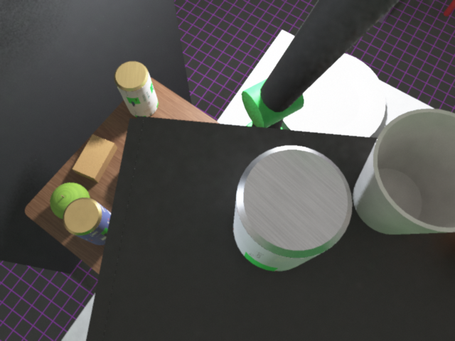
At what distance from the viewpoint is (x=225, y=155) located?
14.79 inches

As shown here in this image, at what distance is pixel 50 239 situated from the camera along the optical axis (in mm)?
1219

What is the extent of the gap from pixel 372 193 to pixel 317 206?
69 millimetres

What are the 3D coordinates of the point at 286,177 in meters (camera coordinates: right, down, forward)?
(0.038, 0.005, 0.253)

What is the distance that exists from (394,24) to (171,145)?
1.846 m

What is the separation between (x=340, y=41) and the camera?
372 mm

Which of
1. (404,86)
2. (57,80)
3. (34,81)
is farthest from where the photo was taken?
(404,86)

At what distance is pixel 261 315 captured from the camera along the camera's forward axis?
1.083 feet

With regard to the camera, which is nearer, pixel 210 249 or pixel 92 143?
pixel 210 249

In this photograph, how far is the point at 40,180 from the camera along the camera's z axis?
1008 millimetres

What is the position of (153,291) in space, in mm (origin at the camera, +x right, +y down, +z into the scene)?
(-63, 103, 336)

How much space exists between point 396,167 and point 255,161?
172 millimetres

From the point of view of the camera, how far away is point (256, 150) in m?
0.378

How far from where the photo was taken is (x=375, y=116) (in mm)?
849

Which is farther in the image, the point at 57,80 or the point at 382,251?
the point at 57,80

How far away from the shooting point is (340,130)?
849 millimetres

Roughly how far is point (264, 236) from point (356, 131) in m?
0.663

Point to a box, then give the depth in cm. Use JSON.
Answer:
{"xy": [94, 158], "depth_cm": 80.2}
